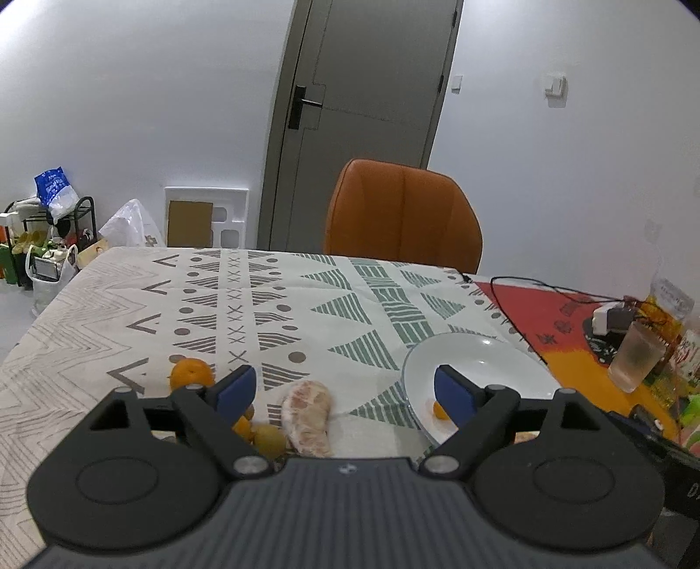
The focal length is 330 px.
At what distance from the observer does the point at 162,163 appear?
137.2 centimetres

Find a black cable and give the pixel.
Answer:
(500,304)

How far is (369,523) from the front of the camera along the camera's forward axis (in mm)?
44

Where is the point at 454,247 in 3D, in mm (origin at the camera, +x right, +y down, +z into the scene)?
(301, -126, 873)

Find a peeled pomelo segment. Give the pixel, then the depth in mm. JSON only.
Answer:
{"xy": [307, 417], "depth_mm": 255}

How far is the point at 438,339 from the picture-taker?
13.77 inches

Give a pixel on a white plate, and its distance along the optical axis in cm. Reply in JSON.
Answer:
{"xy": [477, 358], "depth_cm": 35.7}

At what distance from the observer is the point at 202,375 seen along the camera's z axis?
247mm

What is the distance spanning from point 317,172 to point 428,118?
0.690m

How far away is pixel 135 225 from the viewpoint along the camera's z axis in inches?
50.54

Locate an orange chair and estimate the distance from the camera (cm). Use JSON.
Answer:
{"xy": [401, 214], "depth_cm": 84.8}

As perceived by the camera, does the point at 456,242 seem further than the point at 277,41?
No

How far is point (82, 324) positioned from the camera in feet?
0.939

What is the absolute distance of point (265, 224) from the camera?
1681mm

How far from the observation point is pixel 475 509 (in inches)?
1.77

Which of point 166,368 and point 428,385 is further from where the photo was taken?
point 428,385

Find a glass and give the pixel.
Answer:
(636,356)

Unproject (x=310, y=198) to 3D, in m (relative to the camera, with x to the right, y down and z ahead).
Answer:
(-0.191, -0.495, 1.671)

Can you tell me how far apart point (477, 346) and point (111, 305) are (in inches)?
17.94

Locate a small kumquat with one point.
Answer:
(438,411)

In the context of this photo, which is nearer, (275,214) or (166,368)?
(166,368)

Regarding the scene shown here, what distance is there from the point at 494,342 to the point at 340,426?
0.216 meters

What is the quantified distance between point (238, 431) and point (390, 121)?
1698mm
